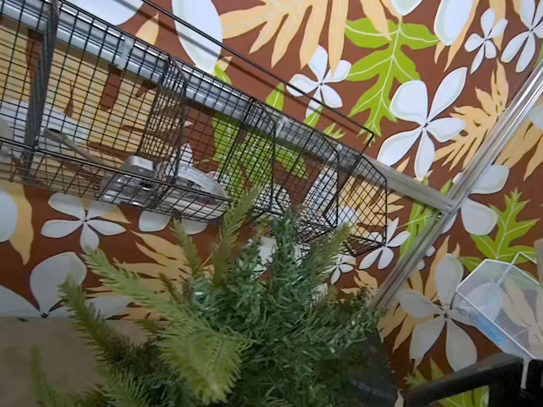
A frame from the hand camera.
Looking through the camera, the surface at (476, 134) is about 803 mm away.
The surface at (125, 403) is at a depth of 259 mm.
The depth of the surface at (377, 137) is 692 mm.
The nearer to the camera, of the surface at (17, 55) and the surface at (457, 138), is the surface at (17, 55).
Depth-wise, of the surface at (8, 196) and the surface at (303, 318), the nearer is the surface at (303, 318).
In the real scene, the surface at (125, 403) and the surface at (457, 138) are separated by 768 mm, point to point.
